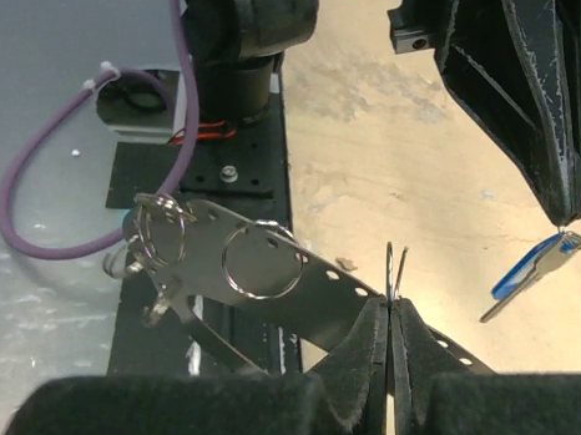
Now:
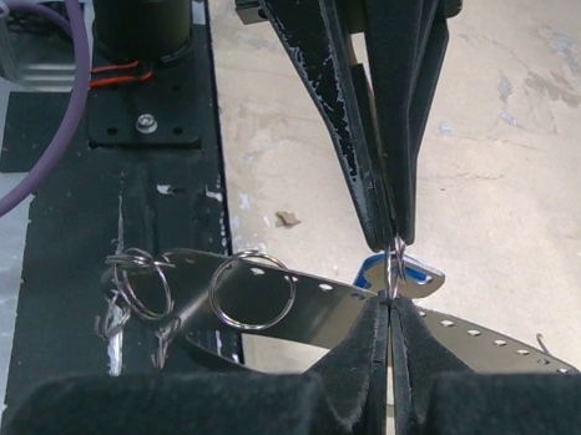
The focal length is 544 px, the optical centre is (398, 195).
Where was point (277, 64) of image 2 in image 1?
[340, 129]
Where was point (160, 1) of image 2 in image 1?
[248, 72]
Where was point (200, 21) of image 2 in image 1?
[275, 91]
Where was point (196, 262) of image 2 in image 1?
moved
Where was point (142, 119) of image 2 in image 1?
[226, 169]
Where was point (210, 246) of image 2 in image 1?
hidden
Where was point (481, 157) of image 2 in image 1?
[521, 221]
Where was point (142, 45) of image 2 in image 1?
[230, 108]
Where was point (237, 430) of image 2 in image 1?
on the gripper
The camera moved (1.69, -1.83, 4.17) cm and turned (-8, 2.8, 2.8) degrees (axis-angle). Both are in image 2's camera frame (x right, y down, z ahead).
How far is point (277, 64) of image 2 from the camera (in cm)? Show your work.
In image 1: (340, 129)
Lens distortion: small
Corrected for the turn = (340, 129) rotated by (8, -2.8, -2.8) degrees = (306, 53)
Parallax in x = 306 - 277 = 29 px
Pixels from centre = 306 - 398 = -92 px
Depth = (focal length * move right - pixels from centre * move ahead) / parallax = (544 * 1.69 - (-92) * 4.17) / 29 = (919.36 - (-383.64)) / 29 = 1303 / 29 = 44.9 cm
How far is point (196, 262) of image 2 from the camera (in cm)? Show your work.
In image 1: it moved, so can't triangulate
Depth by eye: about 15.8 cm
